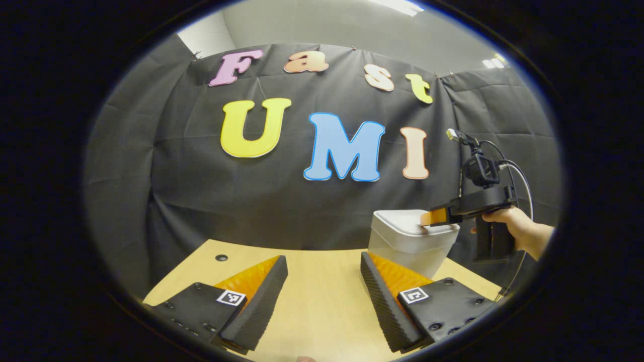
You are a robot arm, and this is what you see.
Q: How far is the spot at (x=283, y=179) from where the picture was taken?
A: 62.0 centimetres.
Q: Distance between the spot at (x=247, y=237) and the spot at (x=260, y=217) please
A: 13.9 centimetres.
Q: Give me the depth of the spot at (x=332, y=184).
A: 64.7 centimetres.
